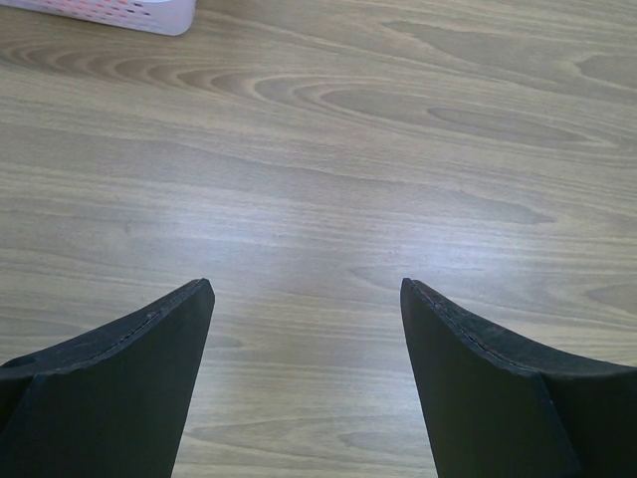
Prompt: What forward distance along the gripper's pointing direction separates the fingertips from the white plastic lattice basket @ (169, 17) (inches)? Roughly is fine. Say it as you would aloud.
Response: Nine inches

Prompt: Is the tool tip left of the white plastic lattice basket? (Y/N)
Response: N

